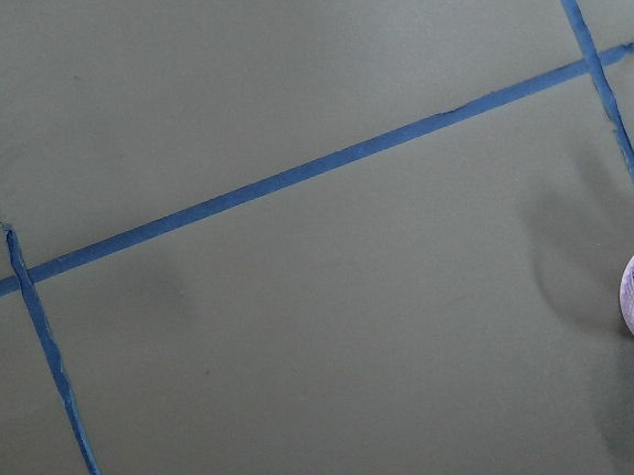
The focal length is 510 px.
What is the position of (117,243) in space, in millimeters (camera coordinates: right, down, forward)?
(-130, 4, 335)

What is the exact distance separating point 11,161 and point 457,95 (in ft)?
0.971

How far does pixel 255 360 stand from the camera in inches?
13.12

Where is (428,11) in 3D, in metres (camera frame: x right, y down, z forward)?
(0.074, -0.150, 0.345)

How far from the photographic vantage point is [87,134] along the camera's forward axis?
337mm

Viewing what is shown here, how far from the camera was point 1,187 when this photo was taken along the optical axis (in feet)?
1.098

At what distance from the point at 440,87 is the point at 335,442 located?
0.243m

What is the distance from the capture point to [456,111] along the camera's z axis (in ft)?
1.123

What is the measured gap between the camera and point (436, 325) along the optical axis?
1.102ft

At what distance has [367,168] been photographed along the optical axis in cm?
34.0

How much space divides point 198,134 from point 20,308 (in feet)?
0.530

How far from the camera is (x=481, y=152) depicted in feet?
1.120

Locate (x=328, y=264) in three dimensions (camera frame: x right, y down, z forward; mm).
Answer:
(8, 18, 337)

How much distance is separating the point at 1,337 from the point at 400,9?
338 mm

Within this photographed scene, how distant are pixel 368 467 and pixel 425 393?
0.061m

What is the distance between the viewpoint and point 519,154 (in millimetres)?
342

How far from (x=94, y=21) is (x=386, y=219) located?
0.232m

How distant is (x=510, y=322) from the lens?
0.337 meters
